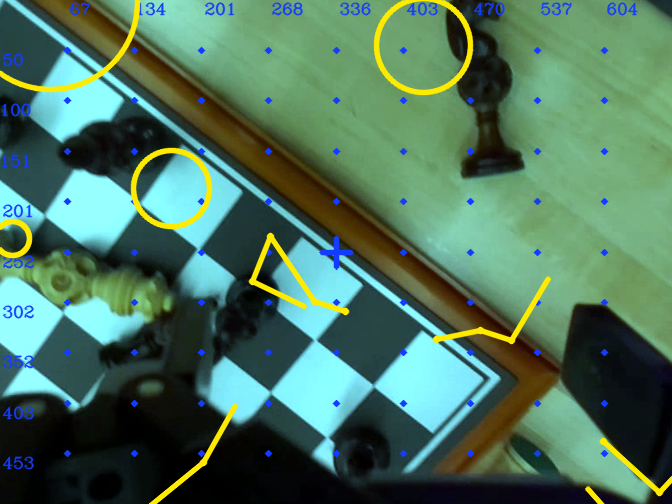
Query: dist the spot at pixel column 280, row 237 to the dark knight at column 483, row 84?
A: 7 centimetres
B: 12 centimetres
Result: B
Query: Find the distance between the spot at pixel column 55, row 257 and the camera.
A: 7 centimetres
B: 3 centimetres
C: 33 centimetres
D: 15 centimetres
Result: C
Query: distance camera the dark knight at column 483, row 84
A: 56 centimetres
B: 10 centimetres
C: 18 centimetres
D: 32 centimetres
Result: D
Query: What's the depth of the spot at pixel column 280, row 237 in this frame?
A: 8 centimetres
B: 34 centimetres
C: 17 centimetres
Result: B
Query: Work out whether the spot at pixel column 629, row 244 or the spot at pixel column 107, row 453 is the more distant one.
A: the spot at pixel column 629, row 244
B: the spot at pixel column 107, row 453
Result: A
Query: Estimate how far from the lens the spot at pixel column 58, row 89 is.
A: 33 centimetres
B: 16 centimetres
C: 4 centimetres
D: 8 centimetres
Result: A
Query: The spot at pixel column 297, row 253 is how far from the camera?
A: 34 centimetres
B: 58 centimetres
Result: A
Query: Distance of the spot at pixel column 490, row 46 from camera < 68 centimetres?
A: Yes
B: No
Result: A
